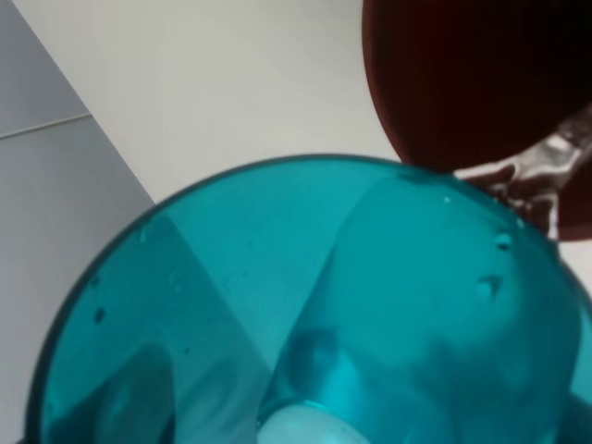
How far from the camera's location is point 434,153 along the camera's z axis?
144 mm

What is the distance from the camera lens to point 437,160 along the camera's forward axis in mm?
145

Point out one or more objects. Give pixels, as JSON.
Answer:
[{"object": "teal cup", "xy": [314, 315]}, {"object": "red cup", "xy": [472, 75]}]
